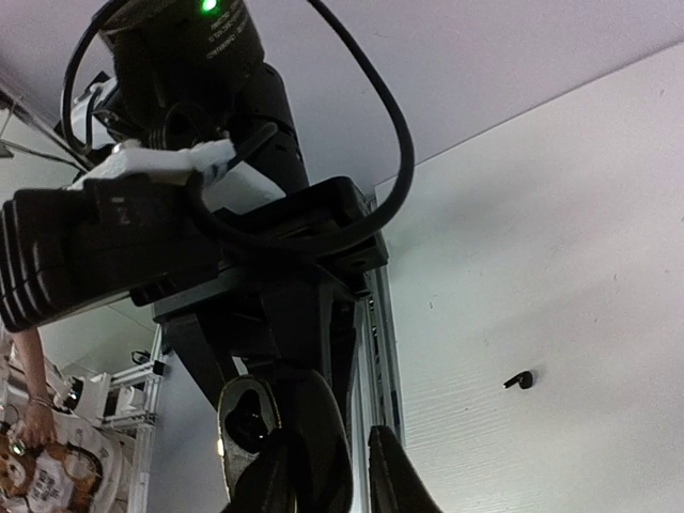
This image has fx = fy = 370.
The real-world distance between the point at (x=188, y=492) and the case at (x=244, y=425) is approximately 572 mm.
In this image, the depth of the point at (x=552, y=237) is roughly 386 mm.
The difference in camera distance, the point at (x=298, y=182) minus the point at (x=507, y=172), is -315 mm.
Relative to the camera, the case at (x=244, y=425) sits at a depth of 104 mm.
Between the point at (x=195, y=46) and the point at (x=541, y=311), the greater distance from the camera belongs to the point at (x=541, y=311).
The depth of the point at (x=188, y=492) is 503 mm.
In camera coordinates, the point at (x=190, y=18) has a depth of 105 mm.
